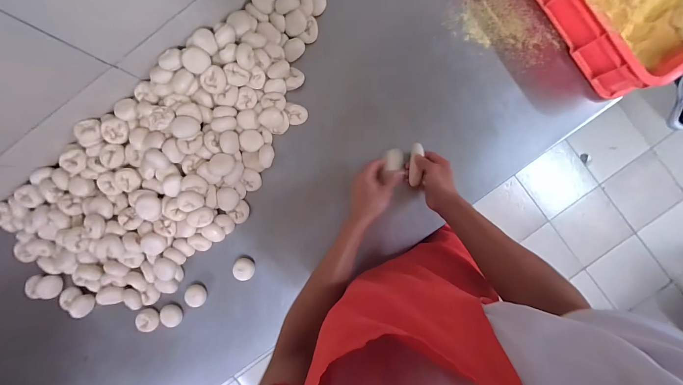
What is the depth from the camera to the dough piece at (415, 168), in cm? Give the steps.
Edges: (418, 142), (413, 187)
Actual span parallel to the image plane ≈ 9.1 cm
Apparent span = √((418 − 413)² + (187 − 142)²) = 45 px
Focal length ≈ 290 px
Distance = focal length × actual span ÷ apparent span = 290 × 9.1 ÷ 45 = 58.6 cm
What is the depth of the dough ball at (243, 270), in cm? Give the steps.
Edges: (243, 256), (243, 281)
Actual span parallel to the image plane ≈ 5.4 cm
Apparent span = 281 − 256 = 25 px
Distance = focal length × actual span ÷ apparent span = 290 × 5.4 ÷ 25 = 62.6 cm
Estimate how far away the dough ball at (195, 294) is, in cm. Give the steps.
Edges: (195, 283), (195, 307)
Actual span parallel to the image plane ≈ 5.4 cm
Apparent span = 307 − 283 = 24 px
Distance = focal length × actual span ÷ apparent span = 290 × 5.4 ÷ 24 = 65.2 cm
